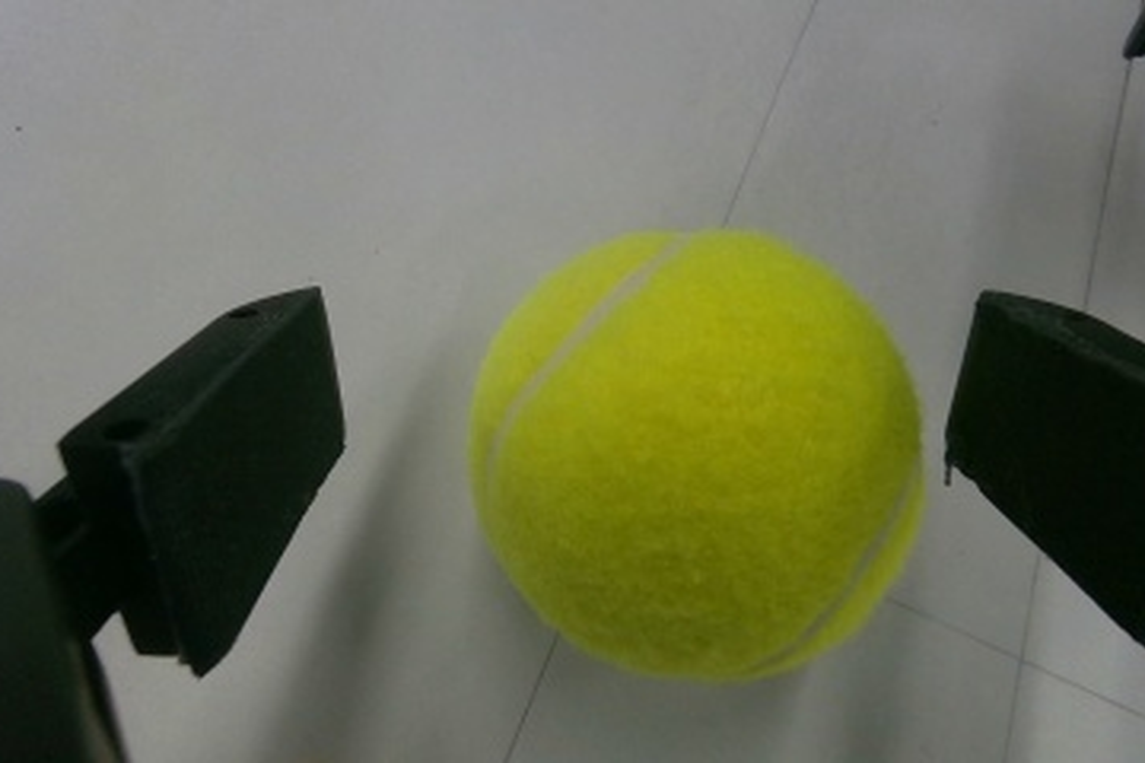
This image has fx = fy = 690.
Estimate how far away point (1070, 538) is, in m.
0.07
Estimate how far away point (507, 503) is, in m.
0.08
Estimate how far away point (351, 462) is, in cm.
12.8
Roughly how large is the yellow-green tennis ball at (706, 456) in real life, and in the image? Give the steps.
True size: about 5.6 cm
Opposite edges: (472, 456), (917, 456)
Size in the image = 917 - 472 = 445 px
